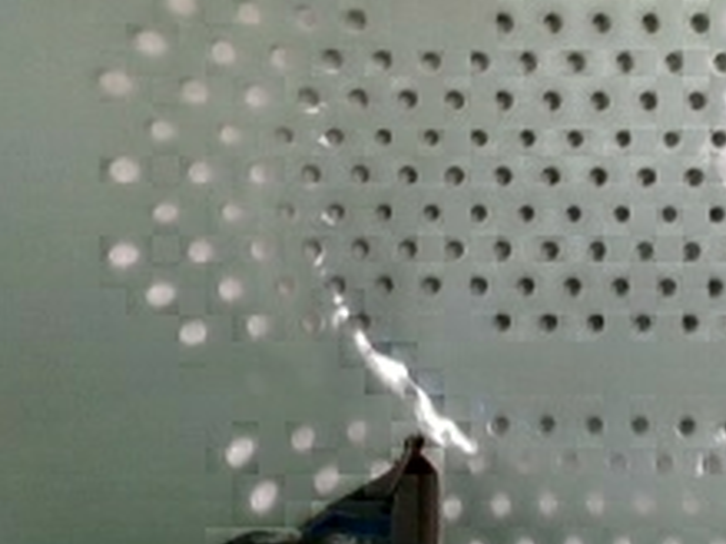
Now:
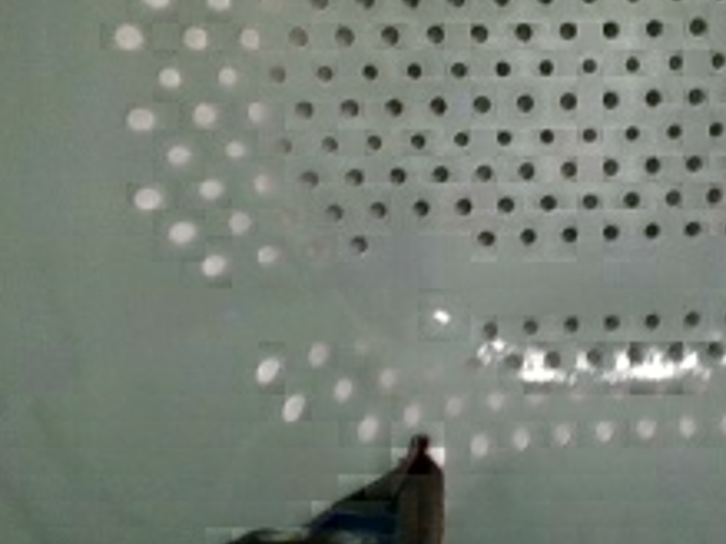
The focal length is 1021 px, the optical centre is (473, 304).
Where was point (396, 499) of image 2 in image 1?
on the gripper
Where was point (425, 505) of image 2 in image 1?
on the gripper
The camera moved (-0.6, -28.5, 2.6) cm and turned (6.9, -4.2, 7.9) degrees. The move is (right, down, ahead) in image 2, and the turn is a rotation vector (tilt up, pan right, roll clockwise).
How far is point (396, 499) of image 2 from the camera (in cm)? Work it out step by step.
In image 1: it moves with the camera, so can't triangulate
Depth ≈ 13.7 cm
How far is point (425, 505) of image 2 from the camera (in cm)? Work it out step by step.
In image 1: it moves with the camera, so can't triangulate
Depth ≈ 14.4 cm
